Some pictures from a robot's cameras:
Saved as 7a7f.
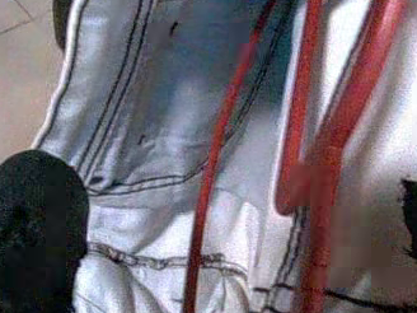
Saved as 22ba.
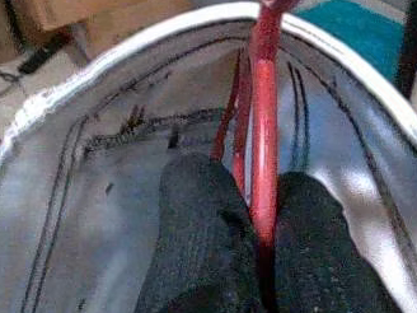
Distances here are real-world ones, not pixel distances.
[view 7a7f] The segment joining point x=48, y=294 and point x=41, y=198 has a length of 15 millimeters.
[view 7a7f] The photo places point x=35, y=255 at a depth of 75 millimeters.
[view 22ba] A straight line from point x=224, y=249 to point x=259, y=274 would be 8 millimeters long.
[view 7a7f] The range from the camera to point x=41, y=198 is 82 millimeters.
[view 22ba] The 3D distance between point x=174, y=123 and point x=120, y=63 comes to 28 millimeters.
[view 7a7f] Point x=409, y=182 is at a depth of 100 millimeters.
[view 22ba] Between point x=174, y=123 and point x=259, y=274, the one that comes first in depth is point x=259, y=274.
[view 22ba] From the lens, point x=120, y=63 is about 106 millimeters away.
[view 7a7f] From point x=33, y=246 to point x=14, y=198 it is 8 millimeters.
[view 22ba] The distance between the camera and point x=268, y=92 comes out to 85 millimeters.
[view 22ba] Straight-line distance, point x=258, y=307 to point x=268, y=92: 37 millimeters.
